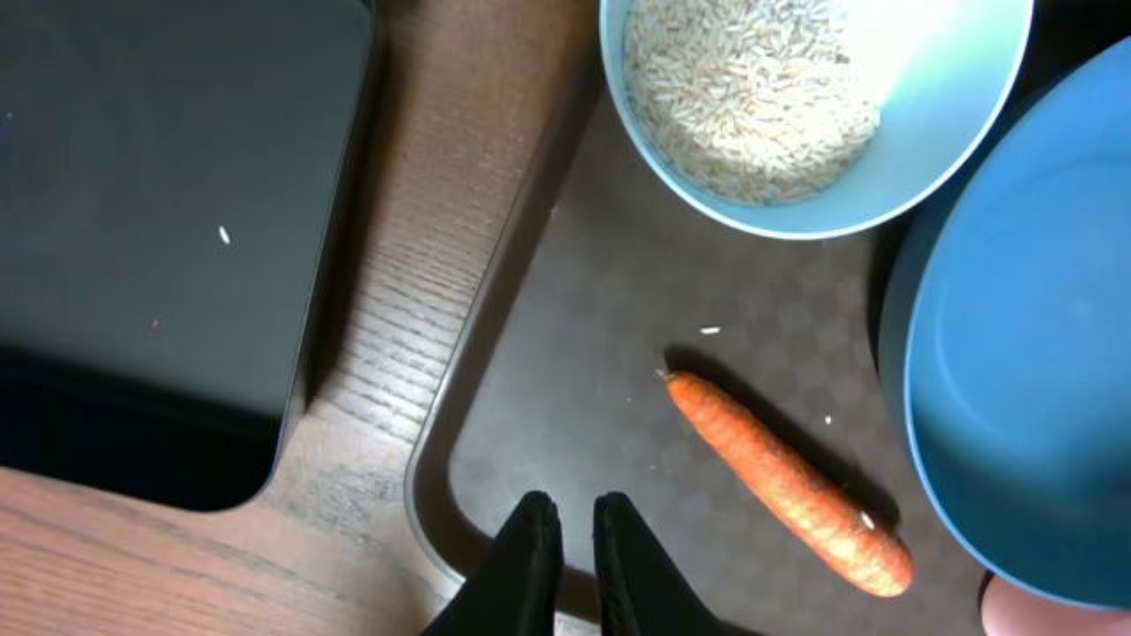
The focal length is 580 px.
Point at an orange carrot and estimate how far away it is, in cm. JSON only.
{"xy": [787, 481], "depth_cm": 21.5}
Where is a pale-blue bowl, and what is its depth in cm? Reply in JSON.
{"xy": [937, 106], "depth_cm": 17.7}
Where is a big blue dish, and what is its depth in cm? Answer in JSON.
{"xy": [1043, 355], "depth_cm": 23.0}
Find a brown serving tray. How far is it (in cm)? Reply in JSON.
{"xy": [566, 336], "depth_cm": 22.0}
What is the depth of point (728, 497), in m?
0.240
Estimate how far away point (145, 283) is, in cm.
21.0
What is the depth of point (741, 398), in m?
0.229
